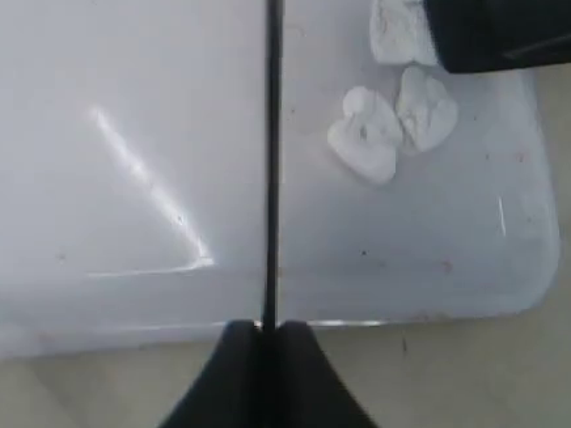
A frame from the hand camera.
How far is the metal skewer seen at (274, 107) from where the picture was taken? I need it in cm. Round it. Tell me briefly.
The distance between the lens and the metal skewer seen at (274, 107) is 21 cm.
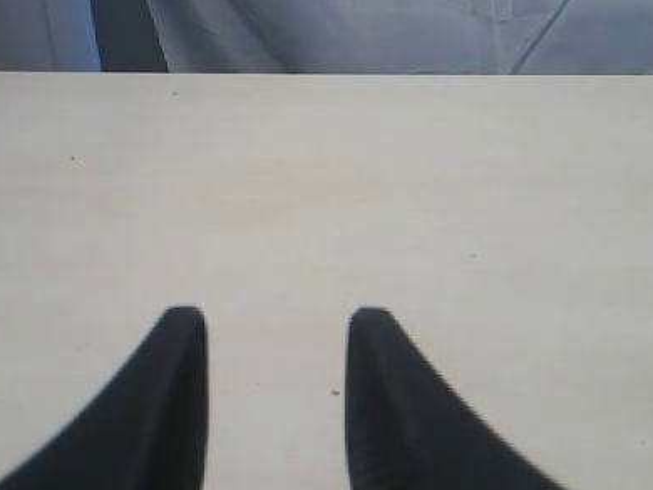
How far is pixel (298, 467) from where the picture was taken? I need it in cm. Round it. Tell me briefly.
The distance between the lens and pixel (298, 467) is 33 cm.
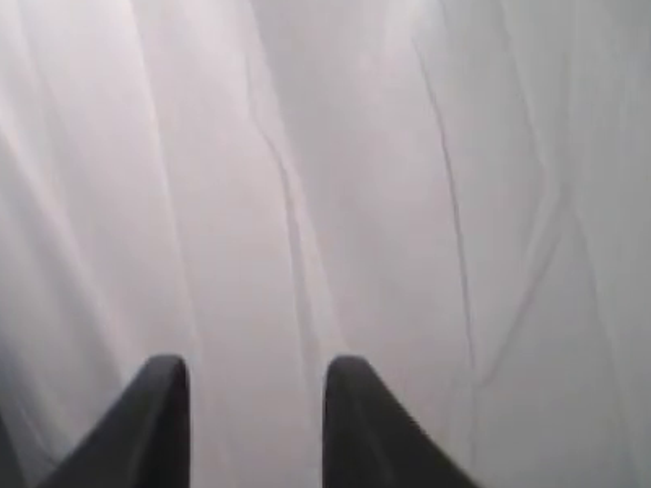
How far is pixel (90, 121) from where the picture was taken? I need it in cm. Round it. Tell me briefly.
The distance between the lens and pixel (90, 121) is 73 cm.
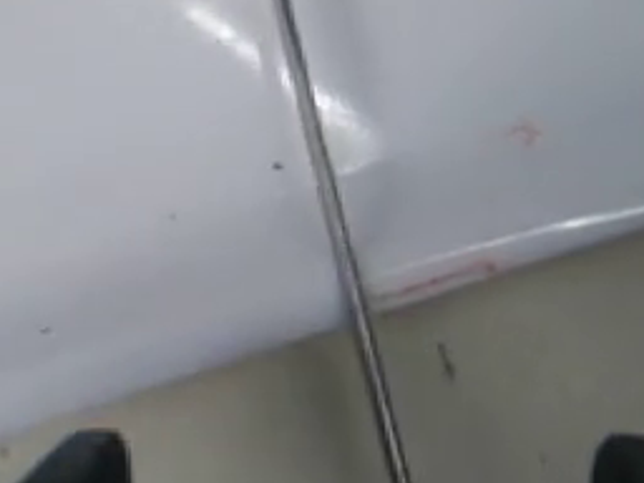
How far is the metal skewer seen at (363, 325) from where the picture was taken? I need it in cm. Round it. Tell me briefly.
The distance between the lens and the metal skewer seen at (363, 325) is 16 cm.
